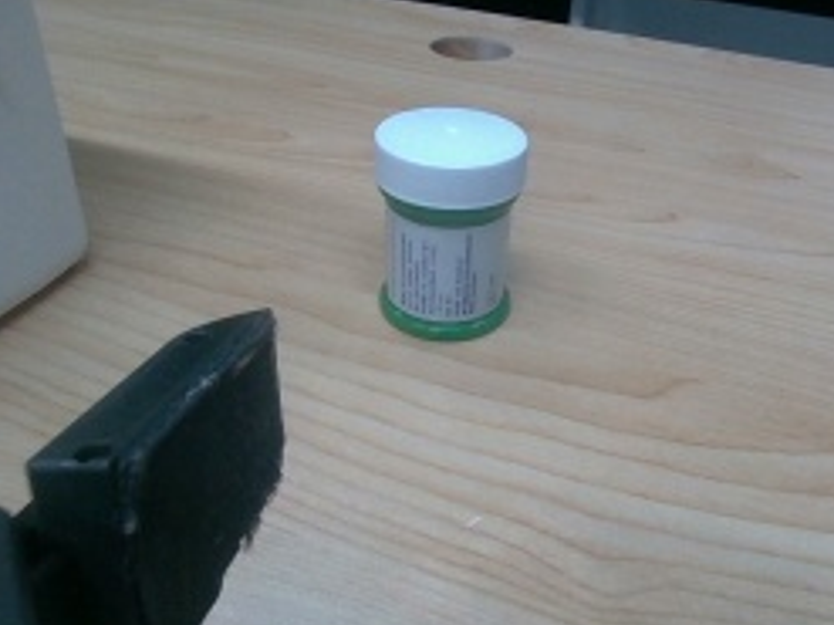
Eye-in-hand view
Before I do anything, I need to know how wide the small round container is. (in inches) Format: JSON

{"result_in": 1.3}

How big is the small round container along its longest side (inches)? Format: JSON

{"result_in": 2.5}

